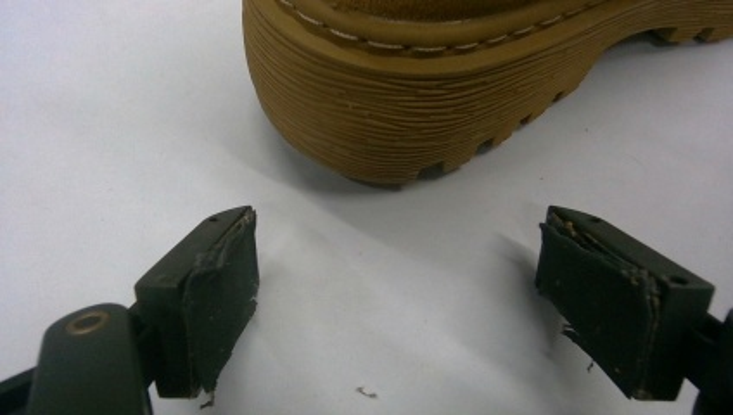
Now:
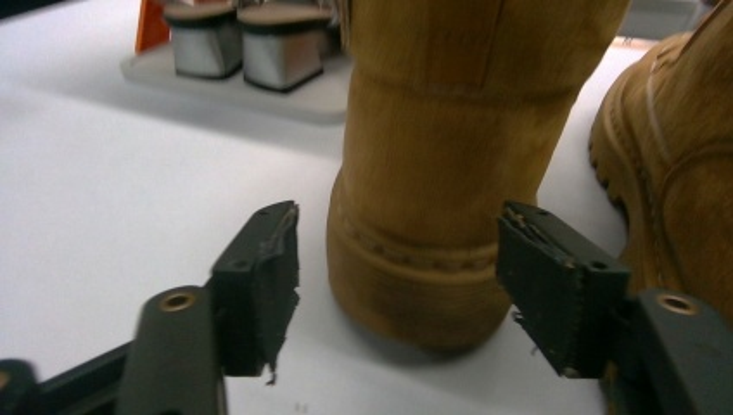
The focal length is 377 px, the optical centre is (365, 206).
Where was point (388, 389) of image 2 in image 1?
[504, 392]
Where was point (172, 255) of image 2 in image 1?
[199, 117]
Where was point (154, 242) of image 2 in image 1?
[177, 95]
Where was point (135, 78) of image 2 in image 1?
out of view
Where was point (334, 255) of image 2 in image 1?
moved
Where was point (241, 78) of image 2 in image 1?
out of view
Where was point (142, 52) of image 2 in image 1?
out of view
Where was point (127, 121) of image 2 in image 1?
out of view
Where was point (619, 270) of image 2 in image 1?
on the gripper
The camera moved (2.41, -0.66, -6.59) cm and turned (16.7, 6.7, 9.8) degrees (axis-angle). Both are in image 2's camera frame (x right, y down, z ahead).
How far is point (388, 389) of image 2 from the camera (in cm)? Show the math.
Same point in image 1: (504, 392)
Lens distortion: small
Corrected for the turn = (504, 392) rotated by (-16.7, -6.7, -9.8) degrees = (522, 513)
Shift in x = 522 - 388 = 134 px
Pixels from centre = 522 - 365 = 157 px
Depth = (focal length * move right - pixels from centre * move ahead) / shift = (377 * 2.41 - 157 * (-6.59)) / 134 = (908.57 - (-1034.63)) / 134 = 1943.2 / 134 = 14.5 cm
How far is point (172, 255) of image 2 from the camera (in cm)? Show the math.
Same point in image 1: (199, 117)
Lens distortion: small
Corrected for the turn = (199, 117) rotated by (-16.7, -6.7, -9.8) degrees = (142, 261)
Shift in x = 142 - 172 = -30 px
Pixels from centre = 142 - 365 = -223 px
Depth = (focal length * move right - pixels from centre * move ahead) / shift = (377 * 2.41 - (-223) * (-6.59)) / (-30) = (908.57 - 1469.57) / (-30) = -561 / (-30) = 18.7 cm
